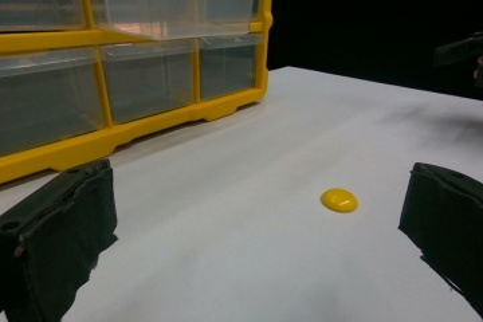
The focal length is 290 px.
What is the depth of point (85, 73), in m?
0.271
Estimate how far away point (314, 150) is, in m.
0.329
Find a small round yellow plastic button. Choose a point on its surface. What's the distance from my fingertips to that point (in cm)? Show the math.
Where the fingertips would meet: at (255, 180), depth ≈ 11.4 cm
Small round yellow plastic button: at (338, 199), depth ≈ 24.0 cm
Ahead = object depth − fingertip depth = 24.0 − 11.4 = 12.6 cm
Right of the fingertips ≈ 7.9 cm
Down from the fingertips ≈ 2.4 cm
Straight-line distance = √(ahead² + right² + down²) = √(12.6² + 7.9² + 2.4²) = 15.1 cm
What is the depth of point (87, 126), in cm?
29.2
